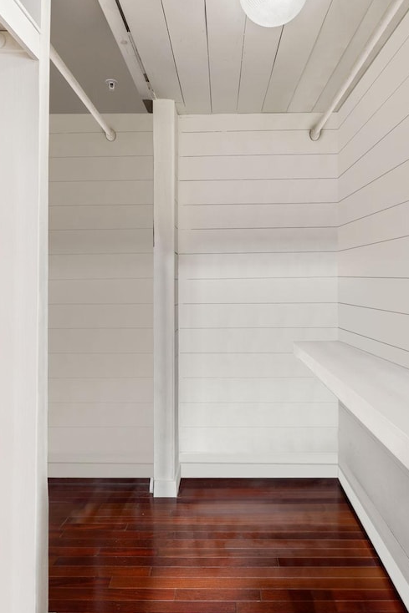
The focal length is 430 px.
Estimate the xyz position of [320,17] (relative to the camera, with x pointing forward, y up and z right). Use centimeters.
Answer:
(173, 123, 49)

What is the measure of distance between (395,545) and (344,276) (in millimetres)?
1495

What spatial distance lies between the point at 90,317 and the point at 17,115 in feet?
5.83

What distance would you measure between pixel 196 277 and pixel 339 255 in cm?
98

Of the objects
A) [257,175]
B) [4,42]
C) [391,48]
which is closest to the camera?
[4,42]

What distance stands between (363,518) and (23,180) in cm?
238

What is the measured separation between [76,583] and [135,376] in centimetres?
130

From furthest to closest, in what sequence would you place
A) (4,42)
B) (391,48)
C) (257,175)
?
1. (257,175)
2. (391,48)
3. (4,42)

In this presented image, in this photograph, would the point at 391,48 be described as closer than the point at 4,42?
No

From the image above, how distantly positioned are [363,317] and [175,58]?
1697mm

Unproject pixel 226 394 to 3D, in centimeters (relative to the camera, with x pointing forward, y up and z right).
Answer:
(300, -60, 15)

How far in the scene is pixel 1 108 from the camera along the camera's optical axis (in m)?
1.51

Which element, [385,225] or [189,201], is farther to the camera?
[189,201]

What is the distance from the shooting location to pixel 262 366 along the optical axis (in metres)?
2.99

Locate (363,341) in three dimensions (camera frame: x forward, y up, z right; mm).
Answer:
(2373, -192, 879)

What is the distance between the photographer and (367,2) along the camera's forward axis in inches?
63.8

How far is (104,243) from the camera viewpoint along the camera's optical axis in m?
3.08

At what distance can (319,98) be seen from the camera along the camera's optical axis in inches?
101

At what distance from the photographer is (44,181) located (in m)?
1.60

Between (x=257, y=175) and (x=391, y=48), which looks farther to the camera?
(x=257, y=175)

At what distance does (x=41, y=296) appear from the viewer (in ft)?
5.20

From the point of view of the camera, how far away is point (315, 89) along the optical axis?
2.44 m

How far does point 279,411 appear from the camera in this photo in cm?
300
